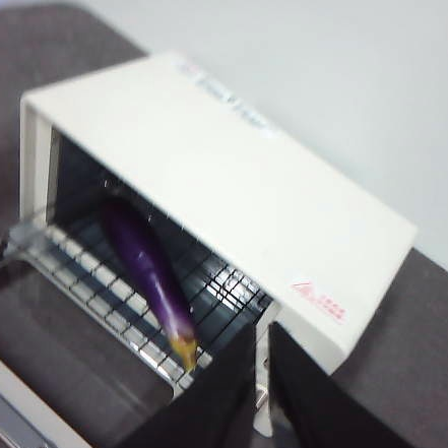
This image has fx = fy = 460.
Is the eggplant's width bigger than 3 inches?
nope
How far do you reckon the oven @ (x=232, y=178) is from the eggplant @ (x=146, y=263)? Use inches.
4.9
